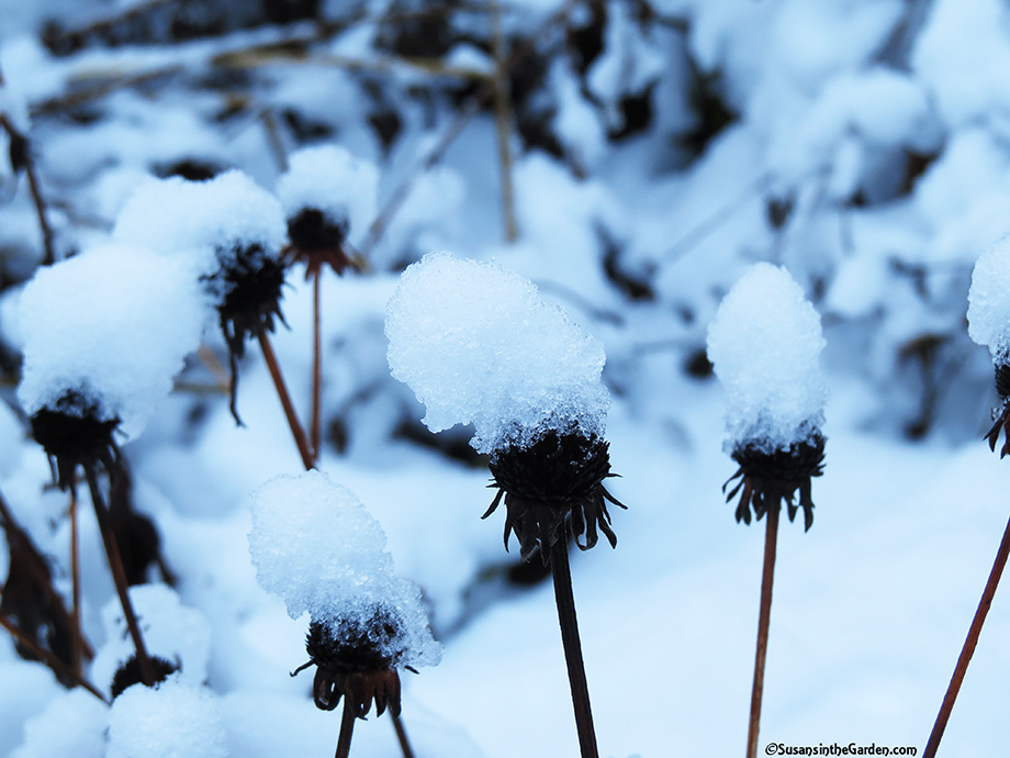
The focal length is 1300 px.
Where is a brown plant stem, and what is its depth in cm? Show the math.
Location: (120, 576)
Edge pixels: (87, 466), (150, 686)
Span in the image = √((150 - 87)² + (686 - 466)²) = 229 px
Physical span ≈ 5.4 cm
Distance from the camera = focal length · physical span / span in the image = 1300 · 5.4 / 229 = 30.7 cm
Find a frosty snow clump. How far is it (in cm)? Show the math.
Location: (493, 354)
Edge pixels: (394, 292), (605, 424)
Span in the image = √((605 - 394)² + (424 - 292)²) = 249 px
Physical span ≈ 4.8 cm
Distance from the camera = focal length · physical span / span in the image = 1300 · 4.8 / 249 = 25.1 cm
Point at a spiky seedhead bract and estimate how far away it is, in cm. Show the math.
Location: (553, 490)
Edge pixels: (483, 517), (609, 468)
Span in the image = √((609 - 483)² + (517 - 468)²) = 135 px
Physical span ≈ 2.6 cm
Distance from the camera = focal length · physical span / span in the image = 1300 · 2.6 / 135 = 25.0 cm
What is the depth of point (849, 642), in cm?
43.4
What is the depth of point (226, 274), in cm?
33.8
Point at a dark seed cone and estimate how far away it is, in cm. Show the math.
Location: (248, 303)
Edge pixels: (235, 422), (257, 244)
Span in the image = √((257 - 235)² + (422 - 244)²) = 179 px
Physical span ≈ 4.7 cm
Distance from the camera = focal length · physical span / span in the image = 1300 · 4.7 / 179 = 34.1 cm
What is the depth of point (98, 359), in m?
0.30
